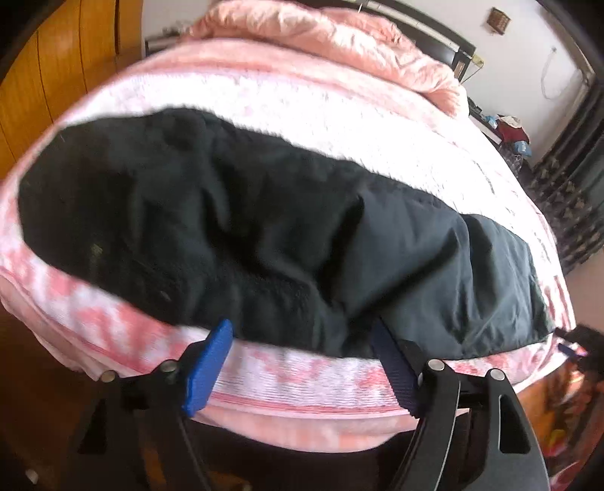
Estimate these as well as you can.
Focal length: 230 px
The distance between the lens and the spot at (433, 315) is 17.4 cm.
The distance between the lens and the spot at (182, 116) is 21.3 cm.
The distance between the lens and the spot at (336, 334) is 16.2 cm.
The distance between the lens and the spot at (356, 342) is 16.3 cm.
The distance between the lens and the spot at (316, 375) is 15.4 cm.
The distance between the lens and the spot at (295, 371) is 15.3 cm.
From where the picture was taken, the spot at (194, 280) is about 15.2 cm away.
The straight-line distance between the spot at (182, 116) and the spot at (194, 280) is 20.3 cm.
